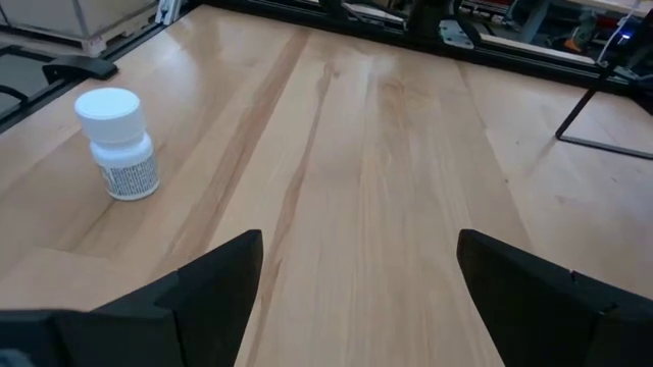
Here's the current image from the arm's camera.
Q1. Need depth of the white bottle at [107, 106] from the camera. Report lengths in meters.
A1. It's 0.187 meters away.

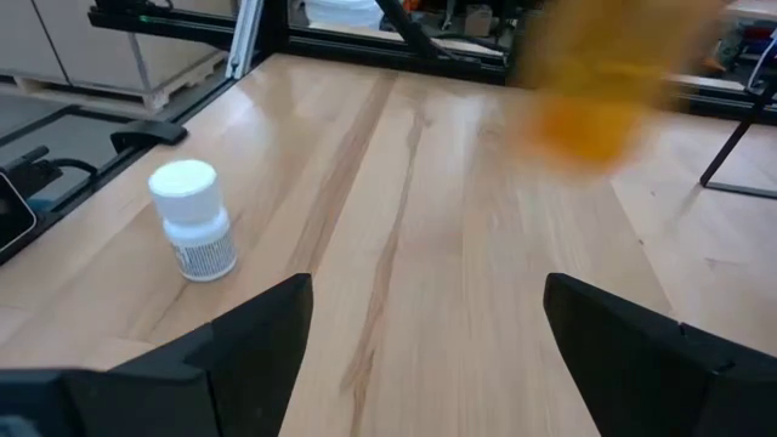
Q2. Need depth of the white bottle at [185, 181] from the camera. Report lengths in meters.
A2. It's 0.205 meters away.

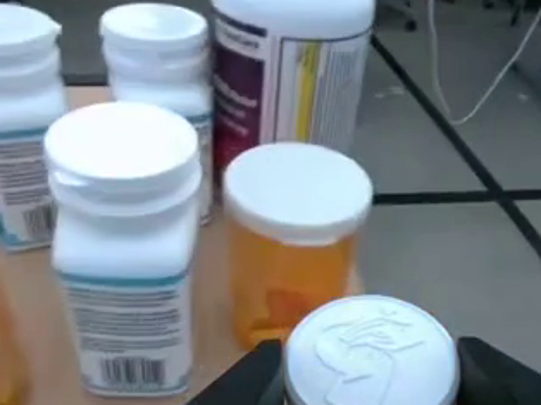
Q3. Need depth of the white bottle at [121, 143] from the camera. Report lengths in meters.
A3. It's 0.159 meters away.

